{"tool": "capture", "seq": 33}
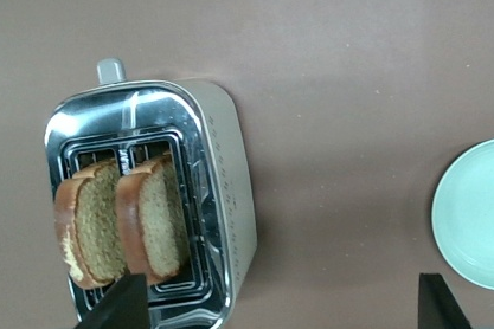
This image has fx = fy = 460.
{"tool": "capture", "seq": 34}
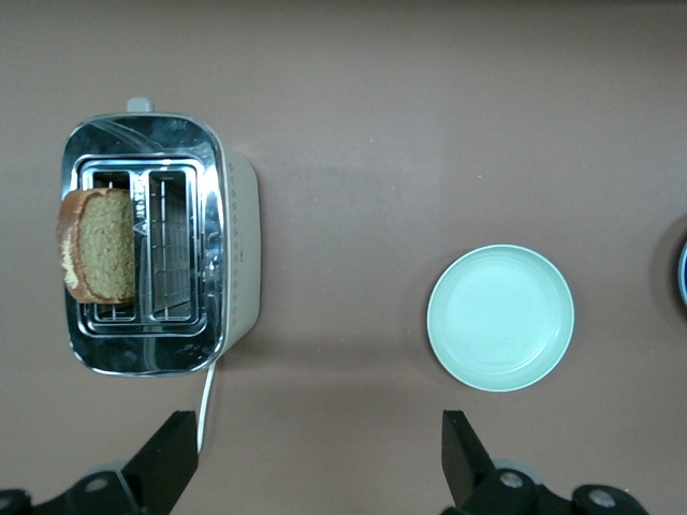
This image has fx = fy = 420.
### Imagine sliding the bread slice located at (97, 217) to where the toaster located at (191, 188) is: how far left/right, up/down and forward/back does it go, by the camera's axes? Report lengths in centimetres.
Right 7.5 cm, up 2.9 cm, forward 2.1 cm

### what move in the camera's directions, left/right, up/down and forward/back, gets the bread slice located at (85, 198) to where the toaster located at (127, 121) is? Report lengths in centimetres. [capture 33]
Right 2.9 cm, up 6.6 cm, forward 1.9 cm

